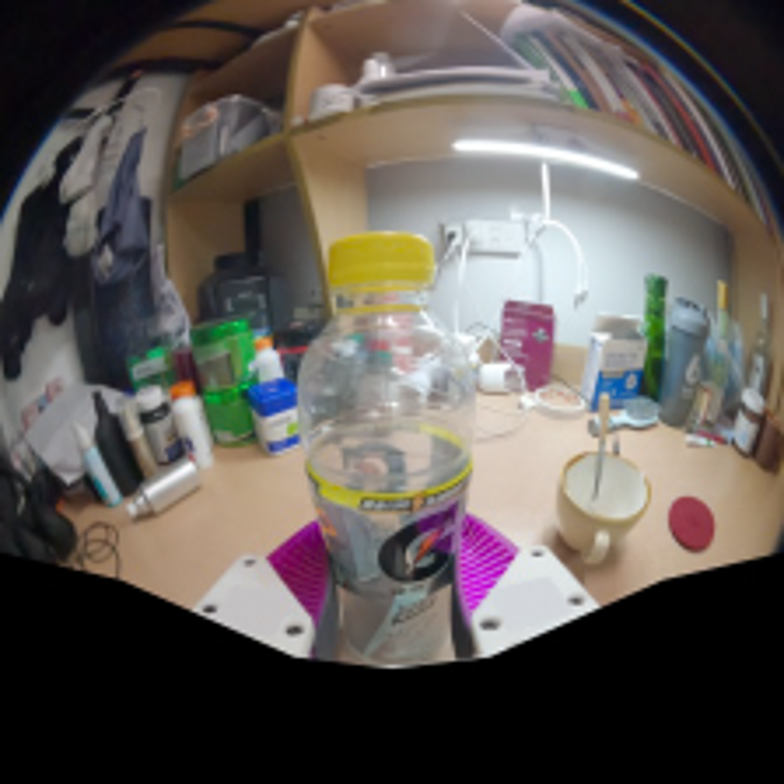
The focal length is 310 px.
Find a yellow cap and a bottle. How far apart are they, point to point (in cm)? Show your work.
Yellow cap: at (379, 260), depth ≈ 7.7 cm
Bottle: at (386, 446), depth ≈ 7.6 cm
Difference in the image plane ≈ 4.9 cm
Depth difference = 7.7 - 7.6 = 0.1 cm
Total distance = sqrt(difference in the image plane^2 + depth difference^2) = sqrt(4.9^2 + 0.1^2) = 4.9 cm
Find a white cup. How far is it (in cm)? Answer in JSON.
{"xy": [589, 526], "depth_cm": 18.2}
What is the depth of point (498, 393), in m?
0.545
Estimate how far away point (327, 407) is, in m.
0.079
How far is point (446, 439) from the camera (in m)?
0.081
